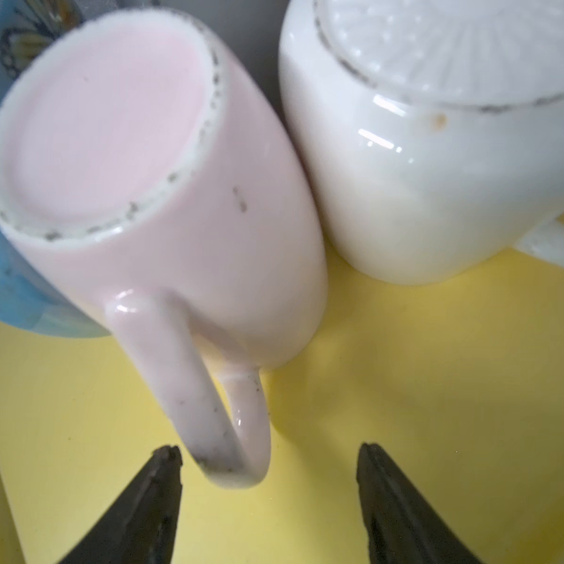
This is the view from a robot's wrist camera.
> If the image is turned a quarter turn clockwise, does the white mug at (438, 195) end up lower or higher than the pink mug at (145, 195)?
lower
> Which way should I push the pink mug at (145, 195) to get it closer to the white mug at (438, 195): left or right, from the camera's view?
right
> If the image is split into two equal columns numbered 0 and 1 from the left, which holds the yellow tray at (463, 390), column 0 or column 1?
column 1
